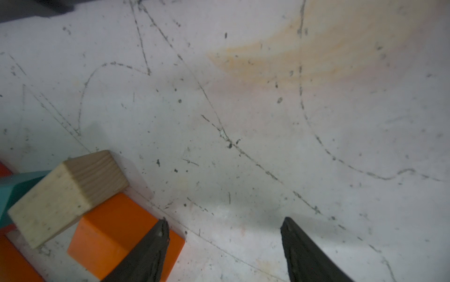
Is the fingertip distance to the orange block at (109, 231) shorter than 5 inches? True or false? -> true
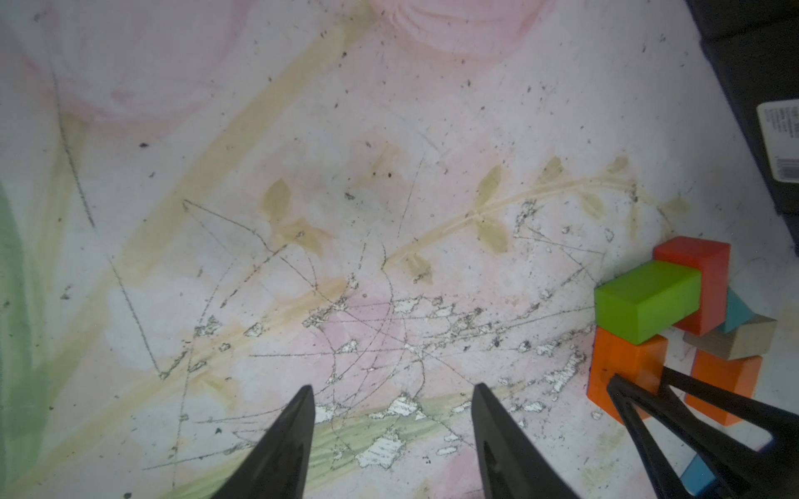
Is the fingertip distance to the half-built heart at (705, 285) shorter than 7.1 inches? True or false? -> false
